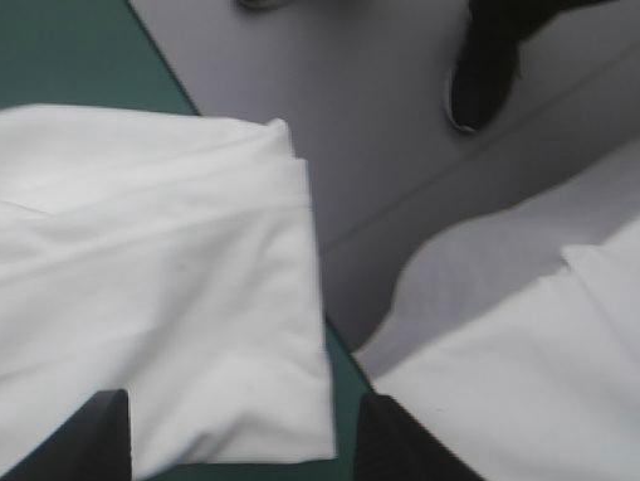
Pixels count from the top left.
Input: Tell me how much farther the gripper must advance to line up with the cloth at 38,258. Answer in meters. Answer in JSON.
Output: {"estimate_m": 0.171}
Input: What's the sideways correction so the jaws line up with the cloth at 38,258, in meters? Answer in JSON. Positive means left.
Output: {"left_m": 0.094}
